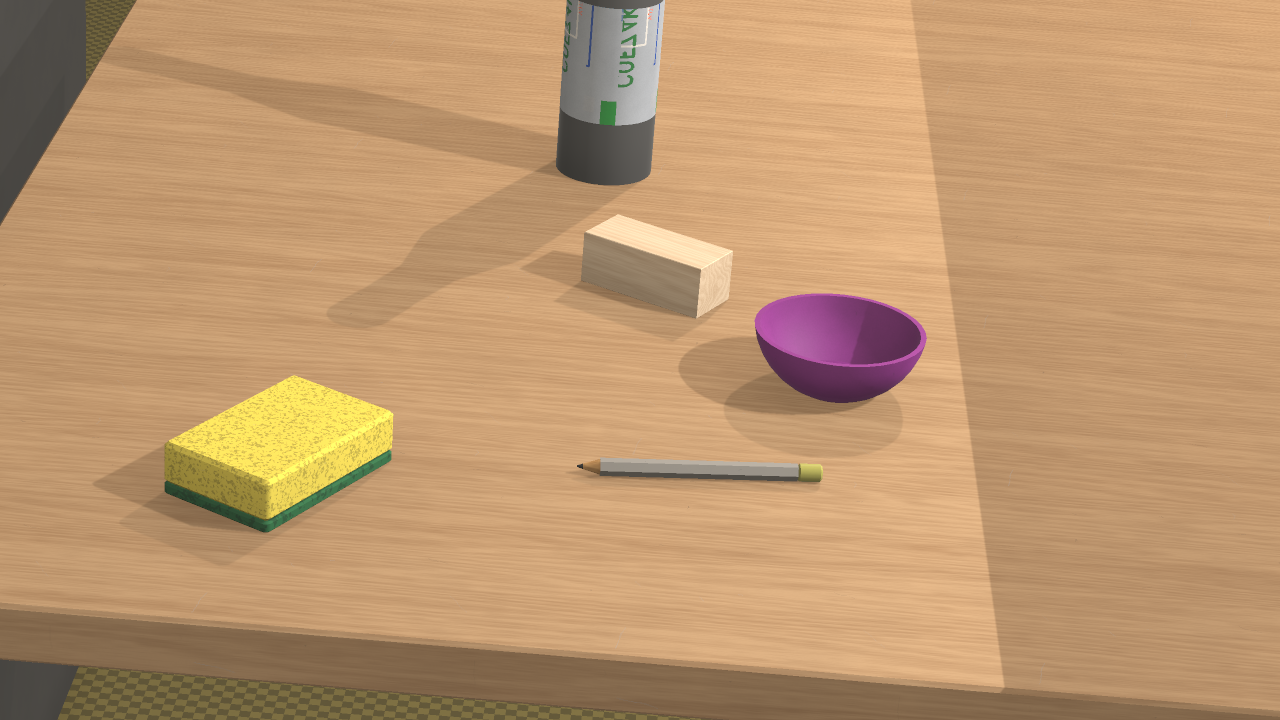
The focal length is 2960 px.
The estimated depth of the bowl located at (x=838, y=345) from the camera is 1.63 metres.
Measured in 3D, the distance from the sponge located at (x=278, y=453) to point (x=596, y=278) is 0.32 metres.
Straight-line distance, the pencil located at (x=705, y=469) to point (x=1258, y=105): 0.73 metres.
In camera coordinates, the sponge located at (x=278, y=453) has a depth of 1.42 metres.
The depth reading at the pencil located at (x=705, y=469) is 1.49 metres.
